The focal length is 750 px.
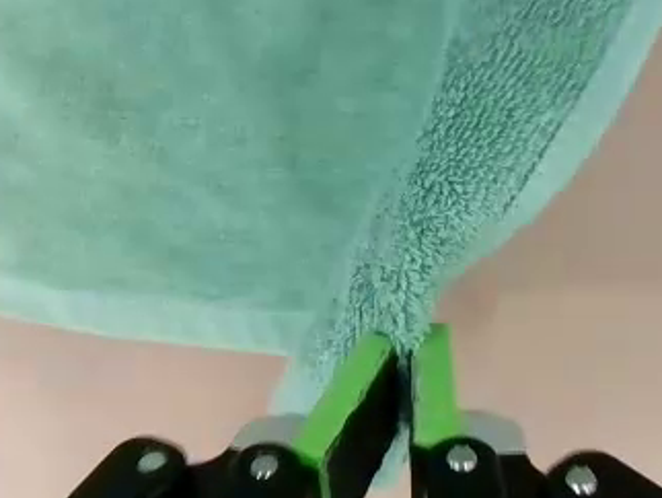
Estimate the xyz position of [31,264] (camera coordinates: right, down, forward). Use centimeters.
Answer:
(-12.5, 0.8, 29.6)

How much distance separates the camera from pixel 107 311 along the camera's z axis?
0.973 ft

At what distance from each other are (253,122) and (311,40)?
37 millimetres

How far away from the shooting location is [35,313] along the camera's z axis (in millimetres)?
302

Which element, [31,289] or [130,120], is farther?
[31,289]

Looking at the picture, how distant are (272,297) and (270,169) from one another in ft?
0.162

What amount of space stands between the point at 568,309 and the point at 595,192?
4.6 cm

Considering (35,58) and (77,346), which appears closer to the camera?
(35,58)

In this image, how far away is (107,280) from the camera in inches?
11.52

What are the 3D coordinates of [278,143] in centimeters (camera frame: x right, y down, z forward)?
(-1.9, -3.8, 26.8)

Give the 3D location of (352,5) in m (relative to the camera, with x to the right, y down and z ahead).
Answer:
(0.007, -0.083, 0.247)

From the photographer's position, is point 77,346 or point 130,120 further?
point 77,346

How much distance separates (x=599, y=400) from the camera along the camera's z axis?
28.1 centimetres

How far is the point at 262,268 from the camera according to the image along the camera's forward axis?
28.3cm

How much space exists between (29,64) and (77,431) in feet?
0.521

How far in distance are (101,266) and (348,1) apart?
5.58 inches

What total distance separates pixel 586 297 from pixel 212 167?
14.8 centimetres

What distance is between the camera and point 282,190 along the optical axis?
27.3 centimetres

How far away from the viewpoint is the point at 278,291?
0.284 metres

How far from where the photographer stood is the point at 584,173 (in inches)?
10.10

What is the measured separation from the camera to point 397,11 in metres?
0.245
